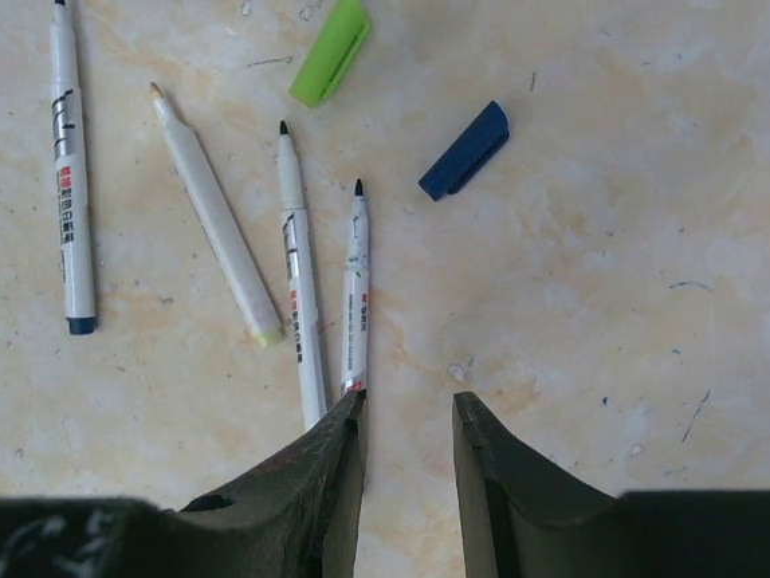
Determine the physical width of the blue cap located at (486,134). roughly 1.4 centimetres
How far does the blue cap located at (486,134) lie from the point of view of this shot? roughly 19.9 centimetres
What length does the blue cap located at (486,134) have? roughly 4.1 centimetres
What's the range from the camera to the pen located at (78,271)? roughly 21.3 centimetres
